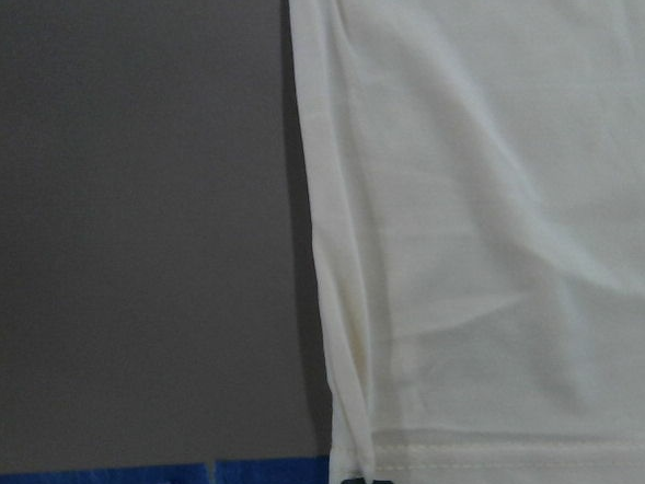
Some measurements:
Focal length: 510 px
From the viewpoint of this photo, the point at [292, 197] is 16.4 centimeters away.
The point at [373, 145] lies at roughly 16.4 centimeters from the camera.
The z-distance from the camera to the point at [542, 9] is 16.7 centimeters.
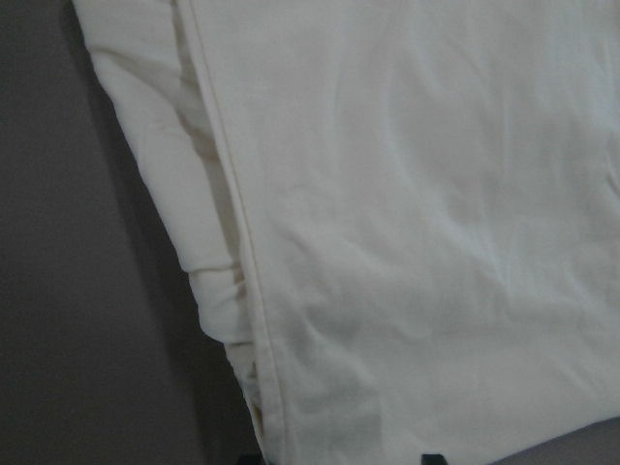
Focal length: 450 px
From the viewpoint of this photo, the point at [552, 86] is 20.6 centimeters away.
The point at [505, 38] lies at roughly 20.0 centimeters from the camera.
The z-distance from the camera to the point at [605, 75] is 21.4 centimeters.
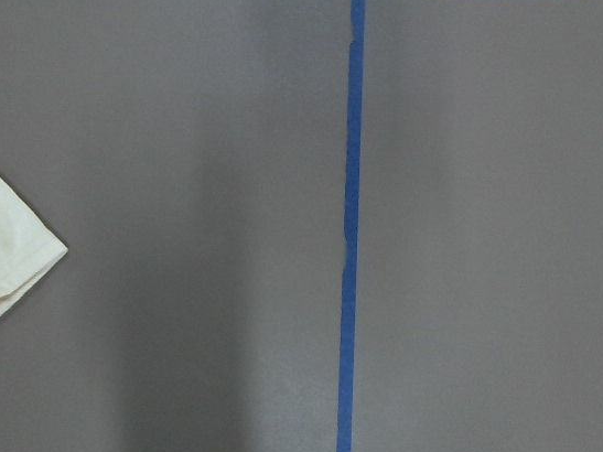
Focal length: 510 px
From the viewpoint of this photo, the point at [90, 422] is 35.4 centimeters away.
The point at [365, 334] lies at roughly 35.5 centimeters from the camera.
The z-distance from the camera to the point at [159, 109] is 35.3 centimeters.
